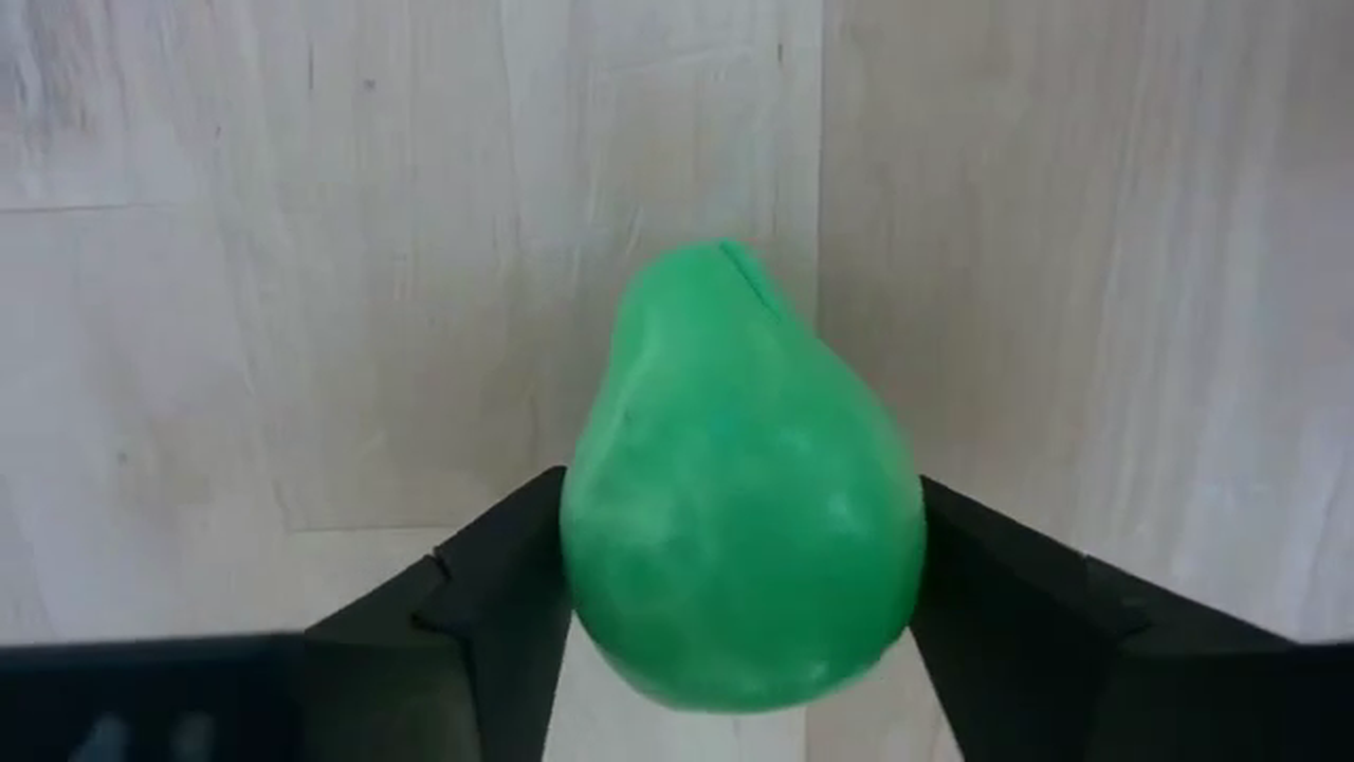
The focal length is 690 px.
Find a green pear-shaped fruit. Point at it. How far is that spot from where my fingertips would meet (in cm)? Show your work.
Where the fingertips would meet: at (746, 507), depth ≈ 11.0 cm
Green pear-shaped fruit: at (745, 525), depth ≈ 7.5 cm
Ahead = object depth − fingertip depth = 7.5 − 11.0 = -3.5 cm
Right of the fingertips ≈ -0.3 cm
Down from the fingertips ≈ -0.4 cm
Total distance = √(ahead² + right² + down²) = √((-3.5)² + (-0.3)² + (-0.4)²) = 3.5 cm
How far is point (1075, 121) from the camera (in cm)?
10.3
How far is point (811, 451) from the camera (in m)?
0.077
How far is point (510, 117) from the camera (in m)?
0.102
